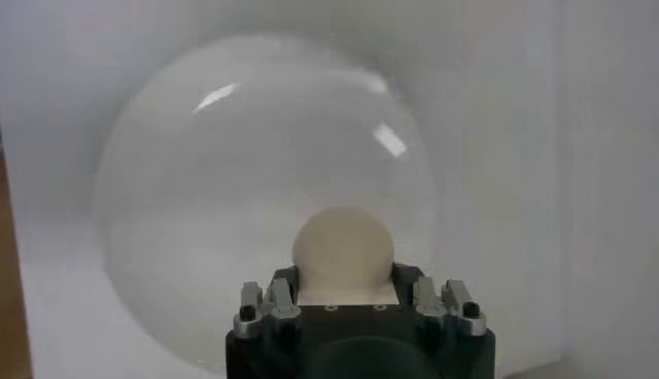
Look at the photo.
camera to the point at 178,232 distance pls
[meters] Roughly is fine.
0.30 m

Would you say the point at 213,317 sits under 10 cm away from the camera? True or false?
false

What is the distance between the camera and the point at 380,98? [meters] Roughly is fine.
0.33 m

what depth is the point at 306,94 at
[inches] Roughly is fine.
13 in

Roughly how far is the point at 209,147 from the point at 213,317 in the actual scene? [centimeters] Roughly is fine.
16 cm

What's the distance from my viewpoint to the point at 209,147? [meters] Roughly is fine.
0.30 m

